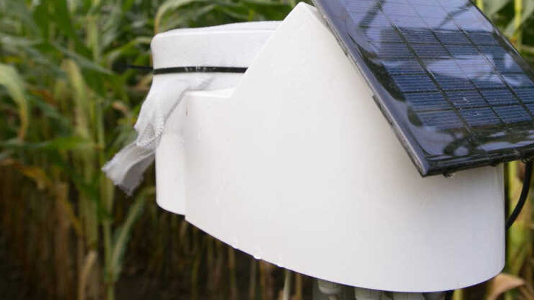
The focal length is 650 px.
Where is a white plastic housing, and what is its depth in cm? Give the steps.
Position in the image: (325, 177)
Edges: (159, 77), (500, 266)
Apparent size = √((500 - 159)² + (266 - 77)²) = 390 px
True size ≈ 25.8 cm
Distance from the camera = focal length × true size / apparent size = 650 × 25.8 / 390 = 43.0 cm
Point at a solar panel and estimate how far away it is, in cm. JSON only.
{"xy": [444, 77], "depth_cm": 45.5}
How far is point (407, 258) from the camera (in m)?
0.413
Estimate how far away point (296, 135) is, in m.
0.429
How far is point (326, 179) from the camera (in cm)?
41.8
